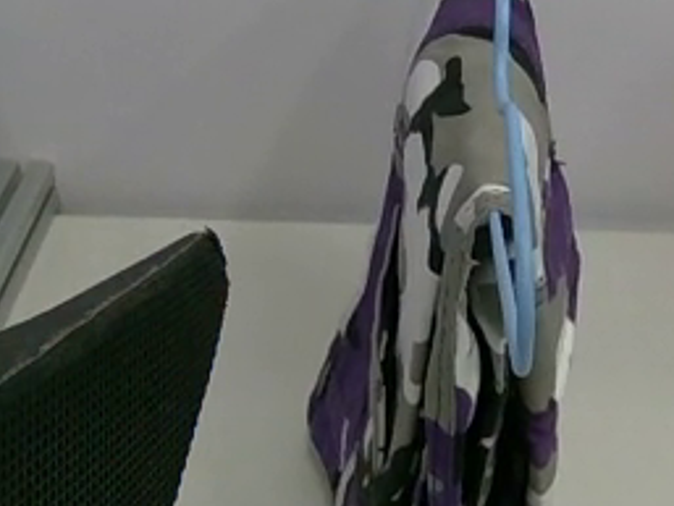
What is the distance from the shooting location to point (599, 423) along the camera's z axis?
24.73 inches

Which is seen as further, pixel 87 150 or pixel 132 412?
pixel 87 150

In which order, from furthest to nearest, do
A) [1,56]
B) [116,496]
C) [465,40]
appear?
[1,56] > [465,40] > [116,496]

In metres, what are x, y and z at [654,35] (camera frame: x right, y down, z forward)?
(0.225, -0.155, 0.698)

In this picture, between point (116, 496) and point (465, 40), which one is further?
point (465, 40)

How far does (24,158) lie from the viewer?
2.651ft

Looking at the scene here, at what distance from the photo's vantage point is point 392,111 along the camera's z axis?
2.478ft

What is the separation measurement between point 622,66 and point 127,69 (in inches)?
13.94

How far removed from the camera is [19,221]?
2.518ft

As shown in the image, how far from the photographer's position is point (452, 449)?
0.334m

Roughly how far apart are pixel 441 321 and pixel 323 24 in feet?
1.415

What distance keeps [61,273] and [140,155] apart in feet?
0.336

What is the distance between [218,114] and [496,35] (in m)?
0.415

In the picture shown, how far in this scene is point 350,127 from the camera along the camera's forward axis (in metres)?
0.766

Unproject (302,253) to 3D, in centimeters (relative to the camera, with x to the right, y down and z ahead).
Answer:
(-2.3, -0.1, 77.6)

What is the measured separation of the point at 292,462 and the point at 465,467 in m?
0.269

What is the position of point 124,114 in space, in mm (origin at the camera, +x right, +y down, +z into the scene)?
(-151, -102, 776)

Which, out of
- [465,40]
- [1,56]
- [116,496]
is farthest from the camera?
[1,56]

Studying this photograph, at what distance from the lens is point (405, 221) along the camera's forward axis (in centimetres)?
37.9

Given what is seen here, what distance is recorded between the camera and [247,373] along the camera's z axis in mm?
678

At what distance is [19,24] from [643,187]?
46.9cm

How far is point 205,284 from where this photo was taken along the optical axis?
149 mm

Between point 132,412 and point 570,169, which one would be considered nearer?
point 132,412
